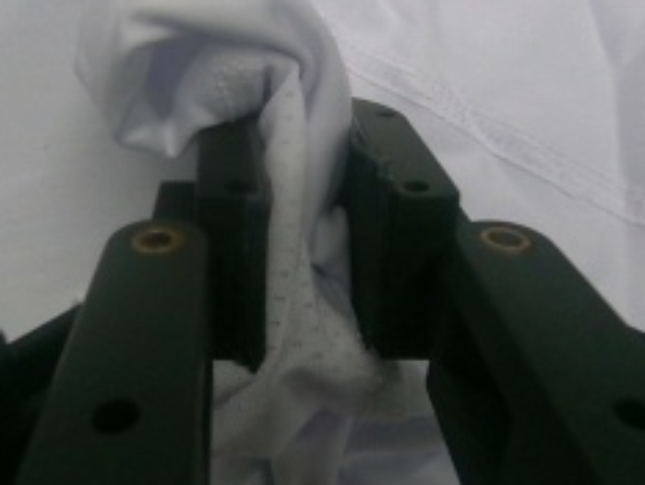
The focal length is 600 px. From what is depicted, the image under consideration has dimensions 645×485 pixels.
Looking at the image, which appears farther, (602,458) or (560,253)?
(560,253)

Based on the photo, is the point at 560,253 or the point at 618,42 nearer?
the point at 560,253

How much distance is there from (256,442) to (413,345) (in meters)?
0.026

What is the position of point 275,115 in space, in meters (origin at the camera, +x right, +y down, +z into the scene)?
(-0.007, -0.019, 0.088)

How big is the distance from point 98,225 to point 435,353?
59mm

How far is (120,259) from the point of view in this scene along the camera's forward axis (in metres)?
0.070

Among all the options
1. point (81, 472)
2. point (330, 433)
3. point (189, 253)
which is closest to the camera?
point (81, 472)

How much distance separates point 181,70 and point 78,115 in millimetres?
29

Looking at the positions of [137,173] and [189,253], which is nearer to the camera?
[189,253]

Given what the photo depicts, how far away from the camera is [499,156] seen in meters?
0.115

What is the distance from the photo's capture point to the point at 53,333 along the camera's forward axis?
0.067 m

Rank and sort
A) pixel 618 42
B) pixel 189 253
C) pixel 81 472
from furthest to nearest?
pixel 618 42
pixel 189 253
pixel 81 472

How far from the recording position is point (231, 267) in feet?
0.251

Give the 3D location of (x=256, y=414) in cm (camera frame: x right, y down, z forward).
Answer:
(-0.9, 2.4, 8.4)

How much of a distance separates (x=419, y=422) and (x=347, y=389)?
1.5 centimetres

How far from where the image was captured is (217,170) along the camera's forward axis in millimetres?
79

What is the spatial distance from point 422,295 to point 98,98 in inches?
2.16

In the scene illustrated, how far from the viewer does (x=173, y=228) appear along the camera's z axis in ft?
0.248

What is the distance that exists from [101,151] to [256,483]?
2.41 inches

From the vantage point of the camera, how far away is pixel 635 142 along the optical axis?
0.116m

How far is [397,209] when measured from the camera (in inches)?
3.02

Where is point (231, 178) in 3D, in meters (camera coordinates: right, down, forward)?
(-0.012, -0.008, 0.077)

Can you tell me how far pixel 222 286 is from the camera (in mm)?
77
